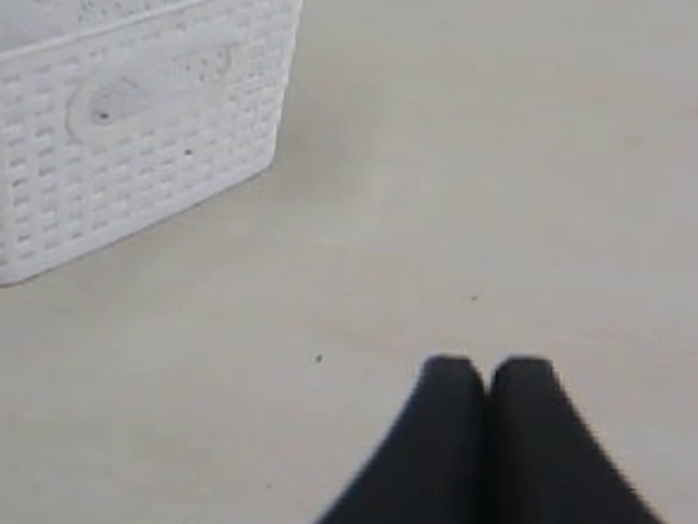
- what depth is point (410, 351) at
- 38.3 centimeters
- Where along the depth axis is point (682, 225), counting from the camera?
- 45.4 centimeters
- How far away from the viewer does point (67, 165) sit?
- 38.4 centimeters
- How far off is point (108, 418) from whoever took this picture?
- 35.1 centimeters
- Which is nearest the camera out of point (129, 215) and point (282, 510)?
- point (282, 510)
